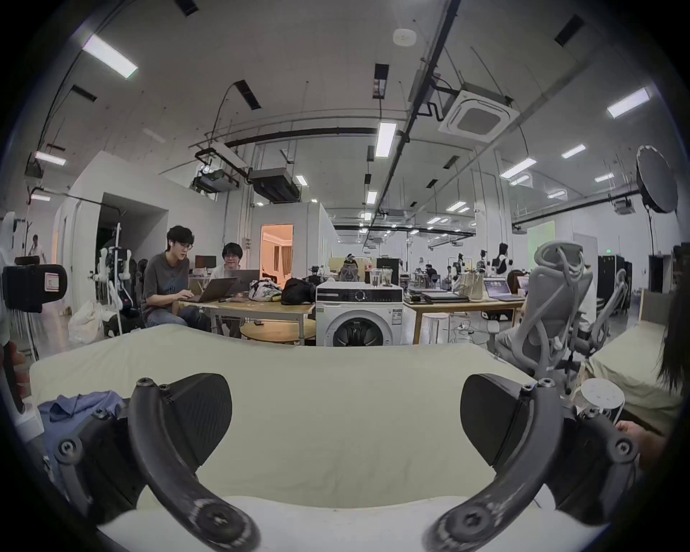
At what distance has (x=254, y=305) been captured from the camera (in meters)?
1.233

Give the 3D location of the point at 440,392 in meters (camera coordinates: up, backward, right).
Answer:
(-0.386, -0.560, 0.318)

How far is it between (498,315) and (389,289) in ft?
10.880

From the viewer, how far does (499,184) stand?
493.5 cm

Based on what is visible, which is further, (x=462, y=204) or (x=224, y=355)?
(x=462, y=204)

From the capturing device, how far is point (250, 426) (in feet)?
1.289

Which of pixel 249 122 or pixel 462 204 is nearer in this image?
pixel 249 122

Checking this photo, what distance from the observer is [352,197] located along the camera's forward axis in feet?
27.258

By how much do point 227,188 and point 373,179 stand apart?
19.031 feet

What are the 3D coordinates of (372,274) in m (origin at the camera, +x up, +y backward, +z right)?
(0.017, -1.439, 0.198)

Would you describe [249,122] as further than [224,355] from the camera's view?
Yes

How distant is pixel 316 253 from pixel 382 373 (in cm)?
577.9

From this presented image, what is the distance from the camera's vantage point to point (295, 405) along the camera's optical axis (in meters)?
0.516

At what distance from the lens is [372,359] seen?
0.880 m

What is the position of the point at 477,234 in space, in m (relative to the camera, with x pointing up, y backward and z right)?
(1.369, -5.653, 4.292)

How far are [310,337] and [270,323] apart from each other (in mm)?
665

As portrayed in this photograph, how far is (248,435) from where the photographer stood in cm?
35.7

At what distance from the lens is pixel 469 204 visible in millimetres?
6414

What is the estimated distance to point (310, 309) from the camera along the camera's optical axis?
119.7cm

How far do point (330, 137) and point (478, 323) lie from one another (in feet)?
21.133

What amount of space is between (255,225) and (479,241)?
7245mm

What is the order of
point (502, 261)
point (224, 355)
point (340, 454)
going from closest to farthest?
point (340, 454), point (224, 355), point (502, 261)

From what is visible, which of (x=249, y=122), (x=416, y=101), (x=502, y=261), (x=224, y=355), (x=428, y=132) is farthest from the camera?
(x=428, y=132)
